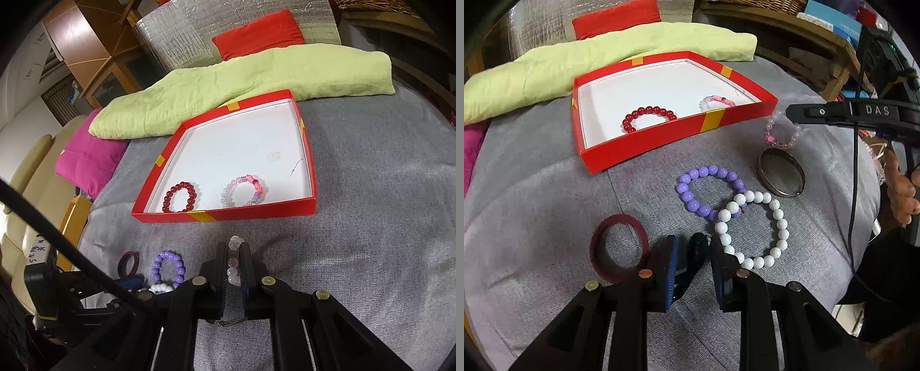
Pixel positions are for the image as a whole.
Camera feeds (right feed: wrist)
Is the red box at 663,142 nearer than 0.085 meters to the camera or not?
nope

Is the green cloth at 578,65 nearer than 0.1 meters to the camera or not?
nope

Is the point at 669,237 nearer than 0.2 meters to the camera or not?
yep

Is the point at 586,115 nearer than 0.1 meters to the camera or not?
nope

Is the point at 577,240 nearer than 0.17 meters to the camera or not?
yep

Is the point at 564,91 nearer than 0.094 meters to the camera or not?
nope

